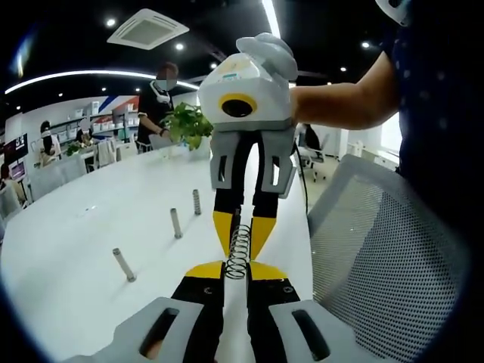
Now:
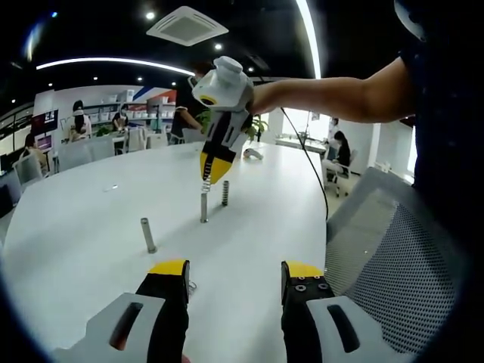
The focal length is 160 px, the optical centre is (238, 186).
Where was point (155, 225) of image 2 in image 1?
[131, 250]
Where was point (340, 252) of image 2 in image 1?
[326, 245]
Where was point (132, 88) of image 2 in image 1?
[97, 99]
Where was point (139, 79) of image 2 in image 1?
[103, 89]
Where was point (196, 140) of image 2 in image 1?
[162, 145]
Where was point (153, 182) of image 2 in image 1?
[124, 199]
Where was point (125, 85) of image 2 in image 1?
[89, 97]
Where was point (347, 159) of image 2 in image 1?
[317, 142]
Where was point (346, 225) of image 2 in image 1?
[328, 217]
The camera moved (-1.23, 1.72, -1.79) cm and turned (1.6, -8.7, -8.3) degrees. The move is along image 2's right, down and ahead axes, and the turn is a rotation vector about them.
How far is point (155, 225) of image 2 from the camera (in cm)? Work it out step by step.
In image 1: (131, 250)
Lens distortion: too large to triangulate
Estimated depth ≈ 26.9 cm
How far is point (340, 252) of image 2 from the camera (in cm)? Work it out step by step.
In image 1: (326, 245)
Lens distortion: too large to triangulate
Estimated depth ≈ 23.7 cm
